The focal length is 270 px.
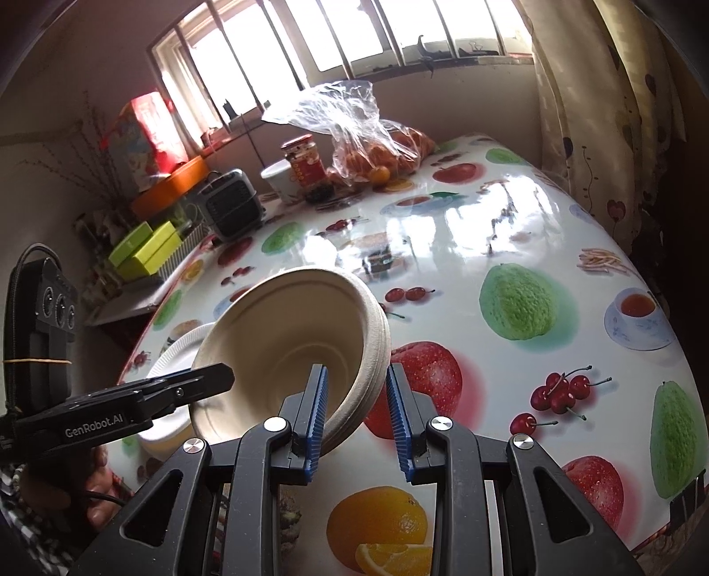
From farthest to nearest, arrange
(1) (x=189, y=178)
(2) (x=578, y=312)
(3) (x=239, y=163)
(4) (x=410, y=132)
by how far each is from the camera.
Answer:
(3) (x=239, y=163), (1) (x=189, y=178), (4) (x=410, y=132), (2) (x=578, y=312)

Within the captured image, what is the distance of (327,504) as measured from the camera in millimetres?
146

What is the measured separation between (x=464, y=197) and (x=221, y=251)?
469 mm

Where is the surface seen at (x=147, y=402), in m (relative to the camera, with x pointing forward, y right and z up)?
(0.093, -0.096, -0.047)

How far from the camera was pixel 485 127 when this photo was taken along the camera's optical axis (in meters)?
0.539

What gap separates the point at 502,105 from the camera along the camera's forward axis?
0.485 meters

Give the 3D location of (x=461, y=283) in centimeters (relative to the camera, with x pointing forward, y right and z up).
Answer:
(24.4, 10.1, 1.6)

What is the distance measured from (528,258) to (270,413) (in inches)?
10.55

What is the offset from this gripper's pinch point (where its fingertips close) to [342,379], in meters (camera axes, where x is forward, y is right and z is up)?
(0.036, -0.008, -0.013)

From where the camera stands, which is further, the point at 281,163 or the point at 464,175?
the point at 281,163

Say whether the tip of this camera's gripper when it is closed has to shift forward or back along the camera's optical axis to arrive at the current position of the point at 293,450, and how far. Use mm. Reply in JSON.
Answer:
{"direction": "back", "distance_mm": 57}

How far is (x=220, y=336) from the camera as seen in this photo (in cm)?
17.7

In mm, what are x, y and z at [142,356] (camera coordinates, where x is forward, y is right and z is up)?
(361, -368, -97)

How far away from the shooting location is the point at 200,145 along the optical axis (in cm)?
70.9

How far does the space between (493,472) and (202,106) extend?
1107 mm

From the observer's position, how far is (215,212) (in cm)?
47.3

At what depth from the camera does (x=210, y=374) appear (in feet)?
0.467

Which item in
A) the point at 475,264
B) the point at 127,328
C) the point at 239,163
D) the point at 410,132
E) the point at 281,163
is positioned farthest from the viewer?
the point at 127,328

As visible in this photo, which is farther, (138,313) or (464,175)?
(138,313)

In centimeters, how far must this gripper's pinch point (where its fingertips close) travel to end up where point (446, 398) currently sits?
8.6

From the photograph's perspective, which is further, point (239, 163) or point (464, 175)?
point (239, 163)

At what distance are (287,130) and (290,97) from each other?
0.725ft

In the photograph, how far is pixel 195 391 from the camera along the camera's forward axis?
5.10 inches

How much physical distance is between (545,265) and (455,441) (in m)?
0.228

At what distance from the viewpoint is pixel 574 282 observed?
0.618 ft

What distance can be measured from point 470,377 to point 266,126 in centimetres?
81.2

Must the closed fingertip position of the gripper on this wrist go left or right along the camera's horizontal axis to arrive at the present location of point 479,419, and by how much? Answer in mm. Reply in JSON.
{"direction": "right", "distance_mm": 82}
